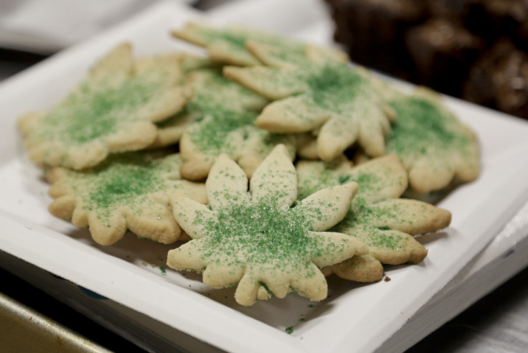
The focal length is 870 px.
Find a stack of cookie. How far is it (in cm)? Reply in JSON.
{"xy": [252, 160], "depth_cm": 41.7}
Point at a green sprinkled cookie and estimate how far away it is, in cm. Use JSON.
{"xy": [263, 231], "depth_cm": 37.6}
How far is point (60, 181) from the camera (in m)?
0.426
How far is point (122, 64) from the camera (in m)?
0.488
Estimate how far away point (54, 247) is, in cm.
37.8
